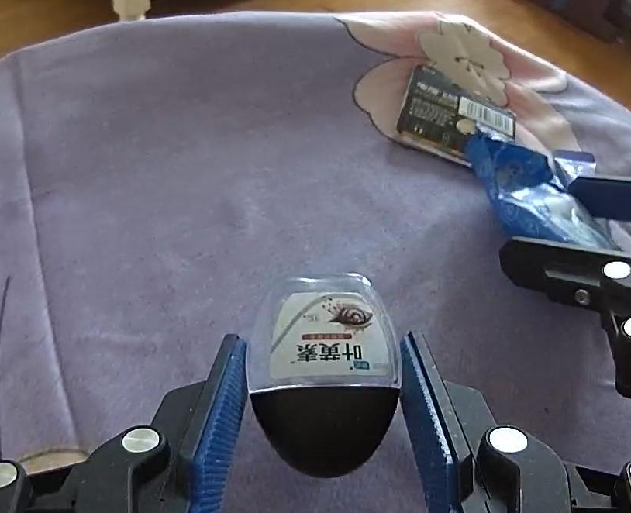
Input: Does the spot at (25,466) lie farther from the camera than the spot at (470,43)? Answer yes or no.
Output: no
Input: distance the spot at (470,43) and the spot at (107,201)
(in centimeters)
Output: 21.7 centimetres
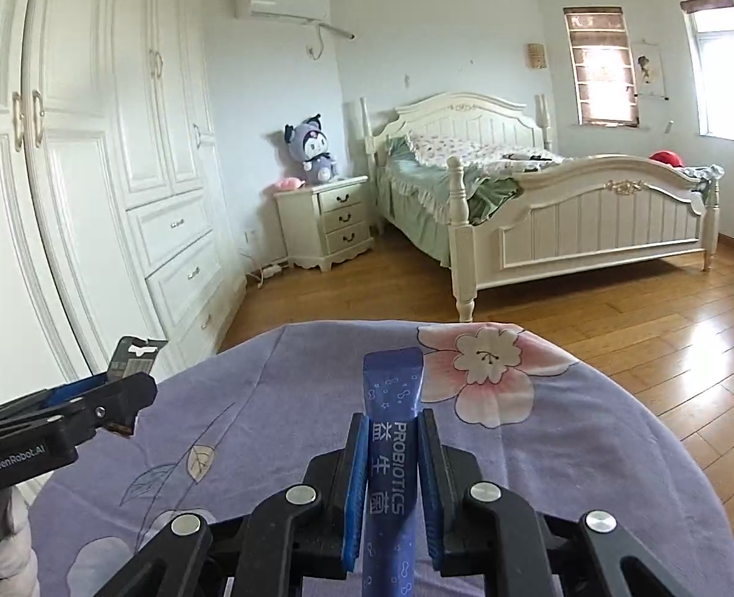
Input: Does the spot at (323,523) lie farther from the camera than the spot at (251,207)? Answer yes or no.
Output: no
Input: distance the spot at (265,38) and the spot at (251,207)
(in centimeters)
Output: 138.7 centimetres
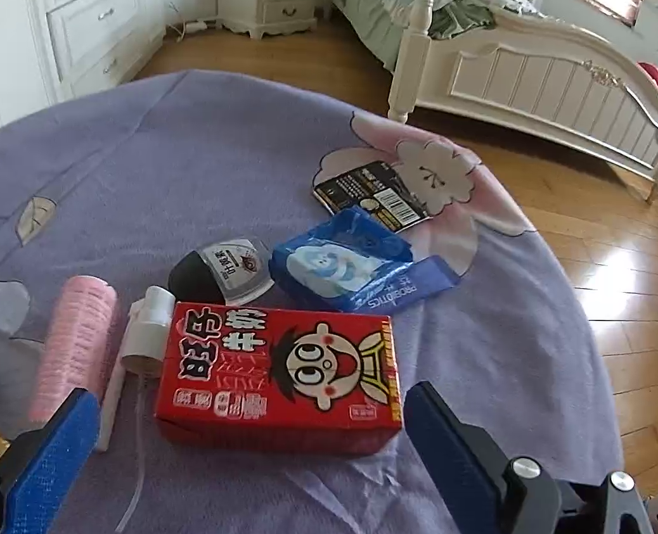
Input: Does the spot at (54,427) lie farther from the camera than the spot at (464,19)? Answer yes or no.
Output: no
Input: distance the spot at (54,427) and the spot at (518,58)
(in centimeters)
Output: 162.8 centimetres
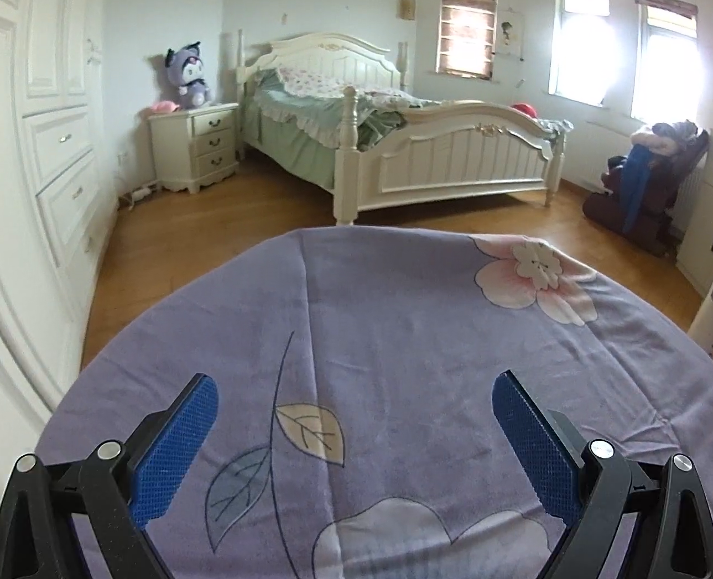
Input: Does the spot at (192,301) lie farther from the camera than the spot at (239,448)? Answer yes or no.
Output: yes
Input: distance the spot at (371,87) and the spot at (239,448)
(in centimeters)
Output: 355.6 centimetres
